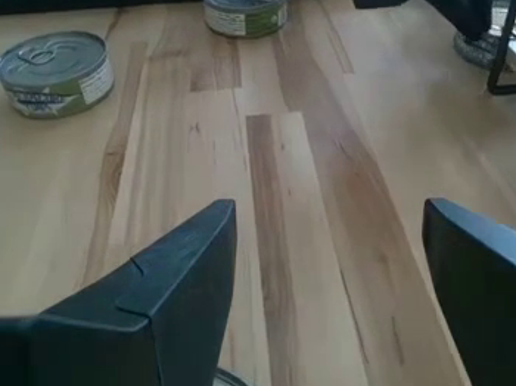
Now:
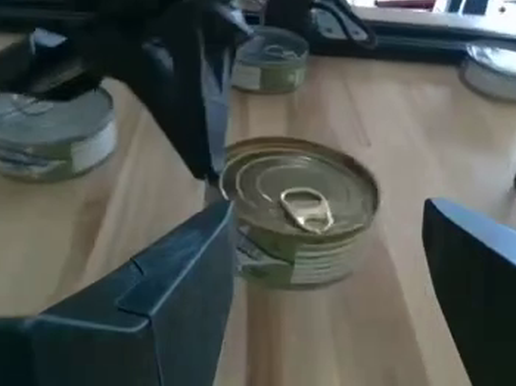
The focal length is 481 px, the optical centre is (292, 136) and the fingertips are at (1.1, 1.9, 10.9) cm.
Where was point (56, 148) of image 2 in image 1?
[67, 85]
